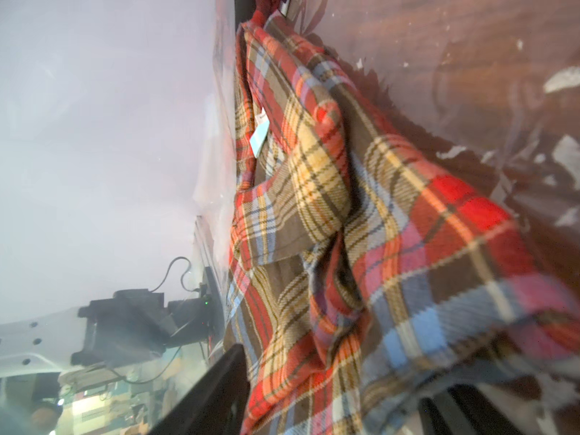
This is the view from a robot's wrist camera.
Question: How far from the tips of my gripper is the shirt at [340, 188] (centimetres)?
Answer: 6.4 cm

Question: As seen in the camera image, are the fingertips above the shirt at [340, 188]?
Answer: no

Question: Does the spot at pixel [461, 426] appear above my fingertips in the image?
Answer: no

